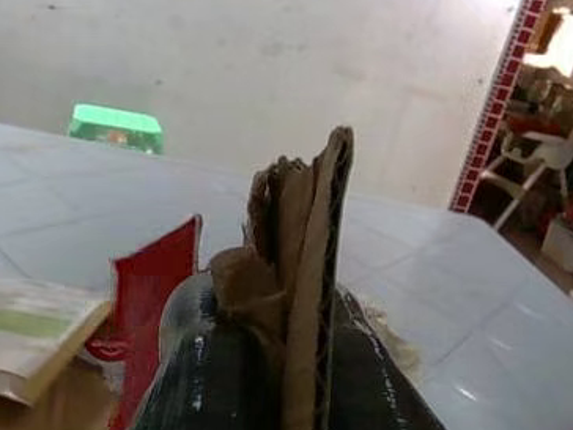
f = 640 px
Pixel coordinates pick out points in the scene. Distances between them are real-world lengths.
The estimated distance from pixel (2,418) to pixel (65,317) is 7.3 cm.
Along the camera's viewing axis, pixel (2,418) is 28.3 cm out.
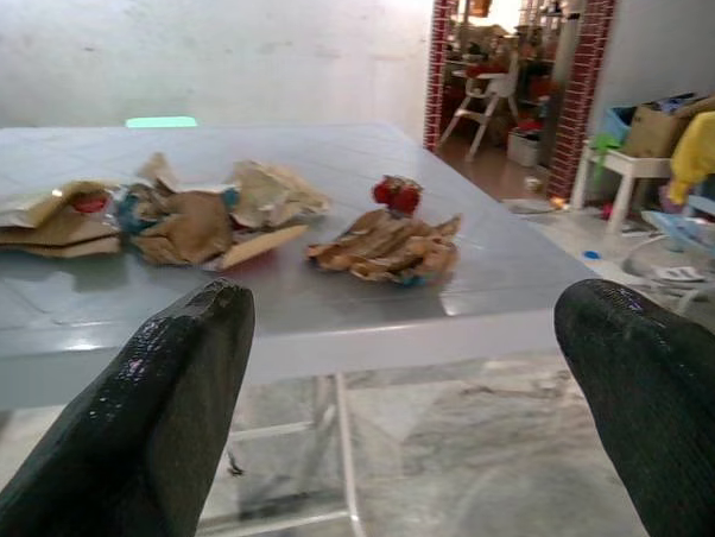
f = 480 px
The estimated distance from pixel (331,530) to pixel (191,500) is 100.9 cm.
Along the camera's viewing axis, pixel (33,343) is 30.6 cm out.
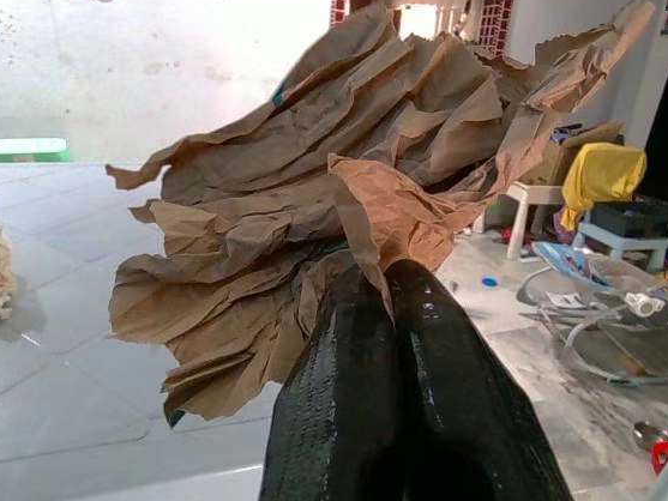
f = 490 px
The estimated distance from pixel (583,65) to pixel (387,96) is 5.6 cm.
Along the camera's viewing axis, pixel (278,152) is 15.3 cm out.
